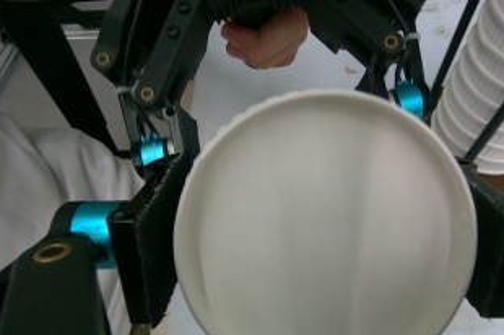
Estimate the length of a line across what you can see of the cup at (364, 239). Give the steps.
Real span ≈ 6.7 cm
Opposite edges: (174, 239), (475, 239)
Apparent span = 475 - 174 = 301 px
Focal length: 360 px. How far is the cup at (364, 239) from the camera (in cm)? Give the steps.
Distance from the camera = focal length × real span / apparent span = 360 × 6.7 / 301 = 8.0 cm
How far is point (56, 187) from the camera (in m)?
0.301
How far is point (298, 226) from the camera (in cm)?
8.1
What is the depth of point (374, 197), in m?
0.078
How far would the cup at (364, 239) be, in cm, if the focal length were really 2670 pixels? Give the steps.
Distance from the camera = focal length × real span / apparent span = 2670 × 6.7 / 301 = 59.4 cm
